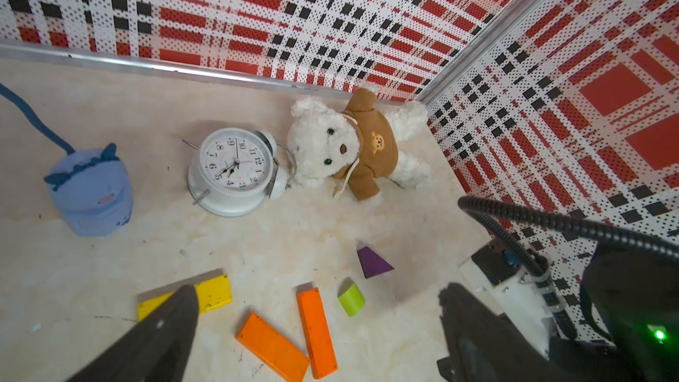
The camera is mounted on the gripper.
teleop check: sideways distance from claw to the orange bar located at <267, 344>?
Estimate: 5.8cm to the left.
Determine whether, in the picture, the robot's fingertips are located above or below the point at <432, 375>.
The robot's fingertips appear above the point at <432, 375> in the picture.
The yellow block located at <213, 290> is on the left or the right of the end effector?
The answer is left.
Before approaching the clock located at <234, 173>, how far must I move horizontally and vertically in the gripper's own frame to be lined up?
Go 11.3cm to the left and 9.4cm down.
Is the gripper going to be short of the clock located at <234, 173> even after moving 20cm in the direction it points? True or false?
true
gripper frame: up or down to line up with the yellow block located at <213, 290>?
It's down in the gripper's frame.
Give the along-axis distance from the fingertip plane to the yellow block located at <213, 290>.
Roughly 13.6cm.
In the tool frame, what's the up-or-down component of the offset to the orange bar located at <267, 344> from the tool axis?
Target offset 22.9cm down.
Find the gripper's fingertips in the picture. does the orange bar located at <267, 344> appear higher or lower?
The orange bar located at <267, 344> is lower in the picture.
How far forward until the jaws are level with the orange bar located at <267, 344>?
10.9cm.
